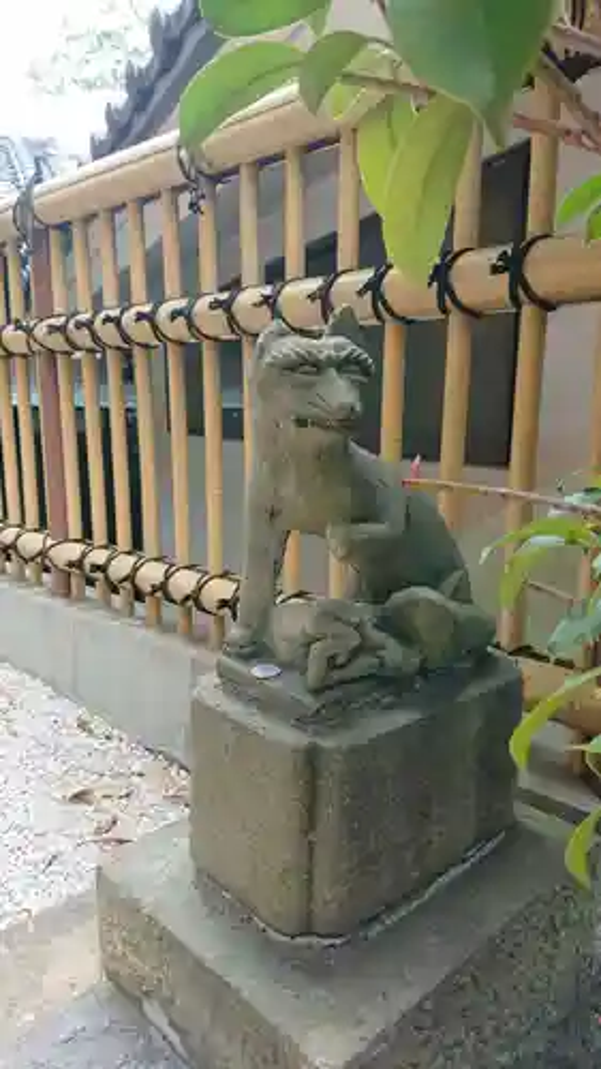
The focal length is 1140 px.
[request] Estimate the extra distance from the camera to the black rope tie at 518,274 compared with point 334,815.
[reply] 1.0 ft.
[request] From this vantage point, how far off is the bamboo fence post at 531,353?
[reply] 5.3 ft.
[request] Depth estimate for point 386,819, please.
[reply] 4.2 ft.
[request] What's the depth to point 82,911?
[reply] 6.0 ft.
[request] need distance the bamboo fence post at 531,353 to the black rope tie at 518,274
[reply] 0.4 ft.
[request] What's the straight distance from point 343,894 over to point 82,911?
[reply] 2.3 ft.
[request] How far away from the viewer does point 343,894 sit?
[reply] 4.2 ft.
